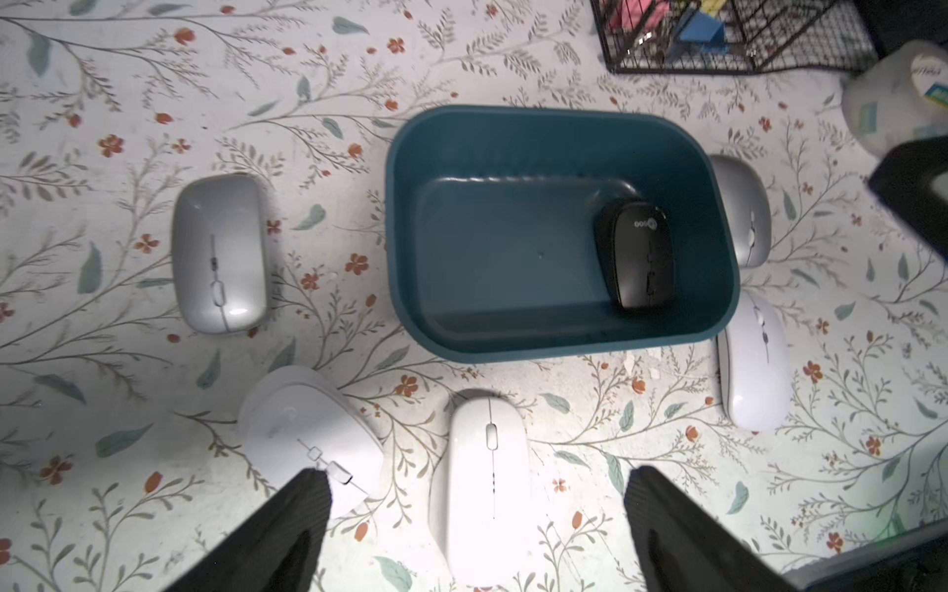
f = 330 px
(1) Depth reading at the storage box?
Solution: Depth: 267 millimeters.
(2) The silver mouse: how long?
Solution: About 106 millimeters.
